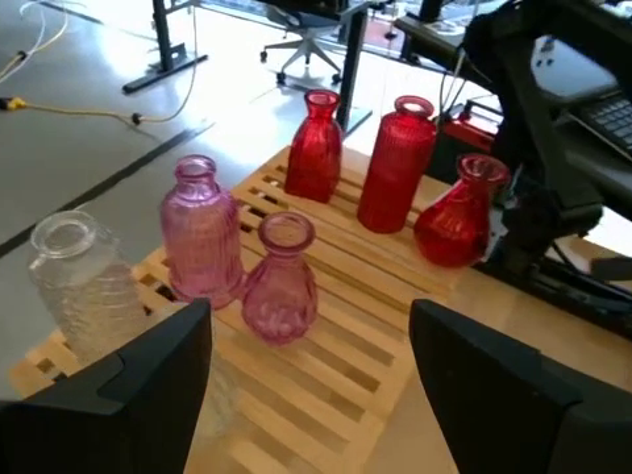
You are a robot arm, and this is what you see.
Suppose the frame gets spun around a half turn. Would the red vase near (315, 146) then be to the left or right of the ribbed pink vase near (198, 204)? left
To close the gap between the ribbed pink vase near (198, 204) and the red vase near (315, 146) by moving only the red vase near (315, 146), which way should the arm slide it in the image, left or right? left
